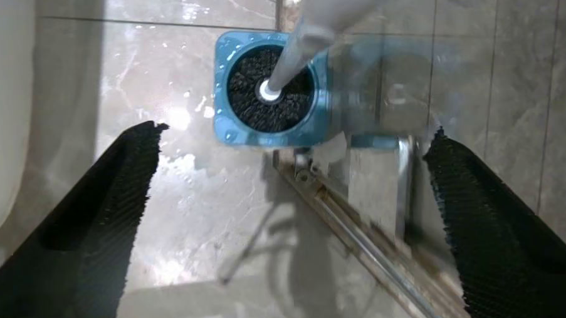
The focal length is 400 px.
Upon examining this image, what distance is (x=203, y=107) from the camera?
1.717 feet

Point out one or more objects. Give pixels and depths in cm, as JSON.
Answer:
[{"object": "floor", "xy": [204, 229], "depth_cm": 53.7}]

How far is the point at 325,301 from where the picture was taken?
564 millimetres

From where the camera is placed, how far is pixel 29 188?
0.50 m

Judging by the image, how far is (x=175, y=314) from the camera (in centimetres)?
54.0

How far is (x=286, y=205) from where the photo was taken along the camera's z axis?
0.55 m

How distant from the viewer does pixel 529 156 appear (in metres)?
0.56

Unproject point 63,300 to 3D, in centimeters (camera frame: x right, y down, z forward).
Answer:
(-3.7, 2.4, 6.5)

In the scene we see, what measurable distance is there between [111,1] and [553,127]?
0.61 metres

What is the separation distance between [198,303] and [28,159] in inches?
11.62

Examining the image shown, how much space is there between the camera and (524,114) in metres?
0.56

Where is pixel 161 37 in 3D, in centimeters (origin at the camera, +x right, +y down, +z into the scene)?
(-15.8, -15.7, 51.0)

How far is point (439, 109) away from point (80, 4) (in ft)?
1.59

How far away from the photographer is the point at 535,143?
22.13 inches

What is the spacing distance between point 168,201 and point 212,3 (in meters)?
0.27
